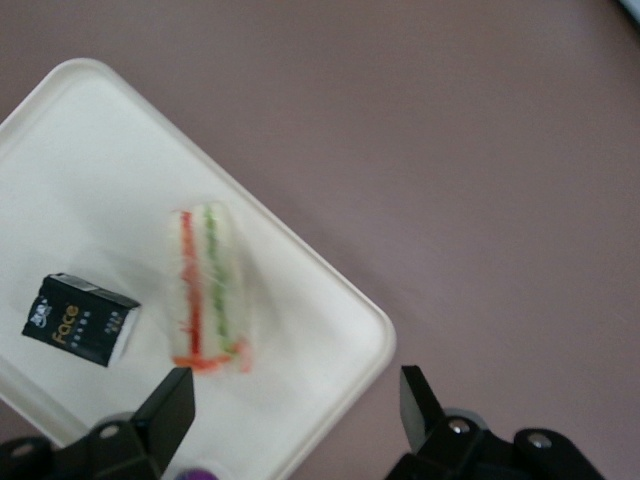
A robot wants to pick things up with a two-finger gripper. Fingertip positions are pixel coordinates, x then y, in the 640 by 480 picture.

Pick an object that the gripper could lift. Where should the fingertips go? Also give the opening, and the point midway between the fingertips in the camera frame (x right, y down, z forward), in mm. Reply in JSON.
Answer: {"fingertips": [[70, 362], [116, 272]], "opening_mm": 86, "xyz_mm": [-199, 66, 329]}

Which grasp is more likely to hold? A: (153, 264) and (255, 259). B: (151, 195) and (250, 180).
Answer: A

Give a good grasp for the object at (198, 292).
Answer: [[162, 286], [250, 271]]

